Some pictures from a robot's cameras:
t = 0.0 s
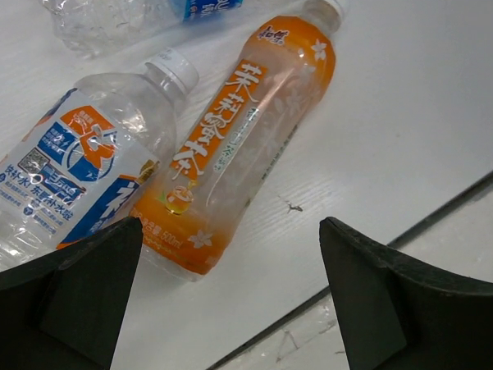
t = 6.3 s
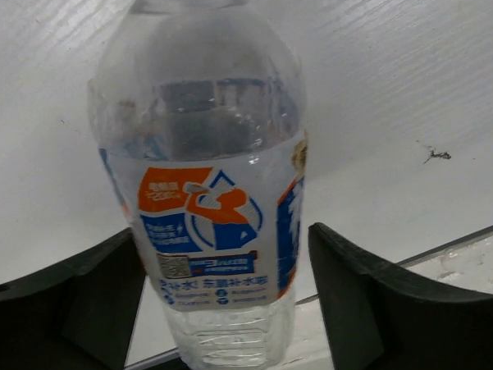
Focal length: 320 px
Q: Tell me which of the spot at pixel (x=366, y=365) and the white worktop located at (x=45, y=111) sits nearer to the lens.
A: spot at pixel (x=366, y=365)
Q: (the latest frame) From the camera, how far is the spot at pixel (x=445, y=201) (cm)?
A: 17.8
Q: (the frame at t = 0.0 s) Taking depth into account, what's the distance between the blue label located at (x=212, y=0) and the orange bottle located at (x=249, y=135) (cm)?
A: 9.4
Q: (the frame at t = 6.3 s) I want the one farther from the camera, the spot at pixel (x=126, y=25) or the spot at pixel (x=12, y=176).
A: spot at pixel (x=12, y=176)
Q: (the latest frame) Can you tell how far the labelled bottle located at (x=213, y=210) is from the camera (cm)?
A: 10.0
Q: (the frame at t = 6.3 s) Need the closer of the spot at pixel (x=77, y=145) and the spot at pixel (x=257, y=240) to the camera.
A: spot at pixel (x=257, y=240)
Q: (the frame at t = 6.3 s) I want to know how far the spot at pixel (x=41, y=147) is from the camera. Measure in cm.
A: 15.0
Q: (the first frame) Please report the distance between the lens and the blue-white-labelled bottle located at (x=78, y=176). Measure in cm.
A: 16.4
